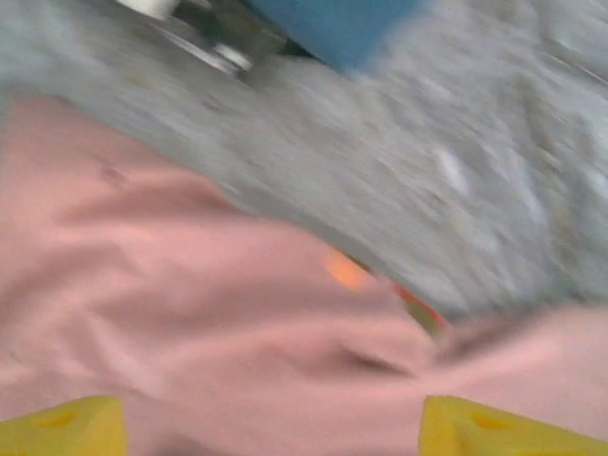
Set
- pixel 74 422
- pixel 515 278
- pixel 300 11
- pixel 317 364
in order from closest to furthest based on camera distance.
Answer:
1. pixel 74 422
2. pixel 300 11
3. pixel 317 364
4. pixel 515 278

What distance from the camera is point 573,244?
38.5 centimetres

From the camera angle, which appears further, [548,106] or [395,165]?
[548,106]

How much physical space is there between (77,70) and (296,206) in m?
0.12

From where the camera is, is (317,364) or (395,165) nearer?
(317,364)

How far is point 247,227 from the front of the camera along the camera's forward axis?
242 mm

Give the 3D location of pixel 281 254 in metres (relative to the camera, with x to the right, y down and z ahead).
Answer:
(-0.012, 0.013, 0.254)

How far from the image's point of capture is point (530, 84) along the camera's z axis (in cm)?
36.0

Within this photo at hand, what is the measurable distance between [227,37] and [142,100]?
0.05 m

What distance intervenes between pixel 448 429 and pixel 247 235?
0.559 feet

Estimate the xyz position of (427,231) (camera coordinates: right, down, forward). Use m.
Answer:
(0.073, 0.002, 0.314)

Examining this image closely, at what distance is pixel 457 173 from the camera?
0.33 metres

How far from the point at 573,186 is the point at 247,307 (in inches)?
10.62

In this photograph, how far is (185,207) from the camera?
223mm

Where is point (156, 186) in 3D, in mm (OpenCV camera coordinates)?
(-63, -18, 216)

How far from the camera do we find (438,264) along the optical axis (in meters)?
0.32

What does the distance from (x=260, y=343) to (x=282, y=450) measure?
5.9cm

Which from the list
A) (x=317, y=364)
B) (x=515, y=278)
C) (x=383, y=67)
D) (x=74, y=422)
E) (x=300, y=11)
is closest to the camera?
(x=74, y=422)

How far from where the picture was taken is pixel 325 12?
0.576ft

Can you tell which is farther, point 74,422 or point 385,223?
point 385,223

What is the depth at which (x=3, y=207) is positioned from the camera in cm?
18.7

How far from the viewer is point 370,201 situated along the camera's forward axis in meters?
0.29

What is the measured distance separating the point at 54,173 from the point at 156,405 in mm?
113
